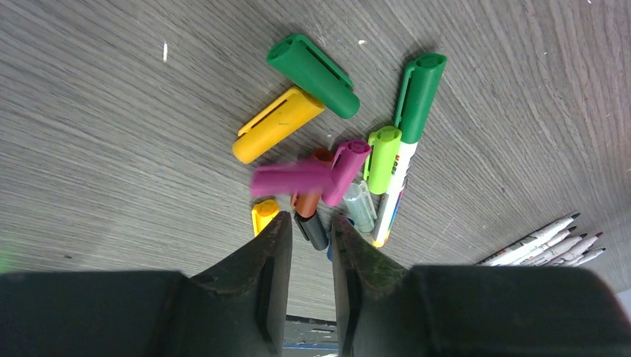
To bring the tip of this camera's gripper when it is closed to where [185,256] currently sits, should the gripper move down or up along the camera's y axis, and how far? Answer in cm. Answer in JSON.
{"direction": "down", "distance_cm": 2.9}

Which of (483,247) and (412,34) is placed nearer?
(412,34)

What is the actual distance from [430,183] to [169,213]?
0.499ft

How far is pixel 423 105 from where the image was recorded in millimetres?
134

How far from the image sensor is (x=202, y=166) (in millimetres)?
148

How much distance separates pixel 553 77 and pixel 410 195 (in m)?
0.095

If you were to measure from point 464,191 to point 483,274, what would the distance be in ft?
0.654

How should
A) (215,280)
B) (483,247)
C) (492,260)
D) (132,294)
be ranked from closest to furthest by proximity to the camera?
(132,294)
(215,280)
(483,247)
(492,260)

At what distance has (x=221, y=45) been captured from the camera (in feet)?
0.359

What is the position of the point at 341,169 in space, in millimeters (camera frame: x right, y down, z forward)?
(13, -5, 158)

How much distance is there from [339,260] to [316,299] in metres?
0.229

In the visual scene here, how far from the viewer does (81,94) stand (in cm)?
11.1

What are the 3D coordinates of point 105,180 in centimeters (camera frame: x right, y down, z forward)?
(-9.3, 0.0, 14.2)

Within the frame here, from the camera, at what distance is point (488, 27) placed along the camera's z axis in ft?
0.415

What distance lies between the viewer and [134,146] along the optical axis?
13.2cm

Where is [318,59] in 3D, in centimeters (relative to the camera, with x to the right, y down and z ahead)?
(0.1, -4.4, 11.8)

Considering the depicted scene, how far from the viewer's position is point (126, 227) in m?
0.169

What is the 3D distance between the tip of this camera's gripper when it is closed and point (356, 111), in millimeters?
53

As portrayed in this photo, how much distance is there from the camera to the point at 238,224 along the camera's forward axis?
0.188 m

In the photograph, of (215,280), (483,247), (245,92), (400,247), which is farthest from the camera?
(483,247)

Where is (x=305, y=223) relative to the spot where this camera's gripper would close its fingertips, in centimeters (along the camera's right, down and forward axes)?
(-0.3, 0.6, 3.3)

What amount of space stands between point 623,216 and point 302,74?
1.262 feet

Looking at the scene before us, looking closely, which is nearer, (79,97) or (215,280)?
(215,280)

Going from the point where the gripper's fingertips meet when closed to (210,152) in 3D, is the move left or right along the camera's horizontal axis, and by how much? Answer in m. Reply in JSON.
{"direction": "left", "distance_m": 0.044}

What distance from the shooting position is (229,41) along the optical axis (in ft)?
0.357

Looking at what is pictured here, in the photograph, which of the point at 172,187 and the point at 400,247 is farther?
the point at 400,247

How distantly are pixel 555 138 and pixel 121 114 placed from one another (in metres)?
0.230
